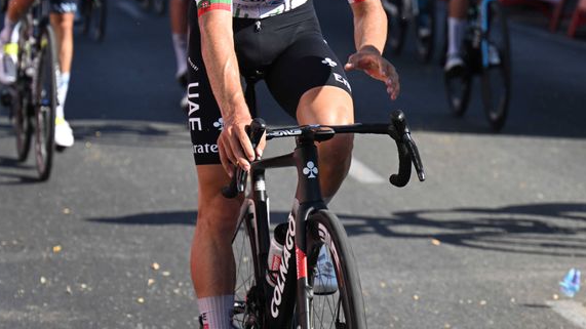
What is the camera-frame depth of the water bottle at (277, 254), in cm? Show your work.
Edges: (281, 223), (274, 287)
Real size parallel to the image plane ~ 18.7 cm
Apparent size = sqrt((281 - 274)**2 + (287 - 223)**2) = 64 px
Focal length ~ 1640 px
Depth = focal length * real size / apparent size = 1640 * 18.7 / 64 = 479.2 cm
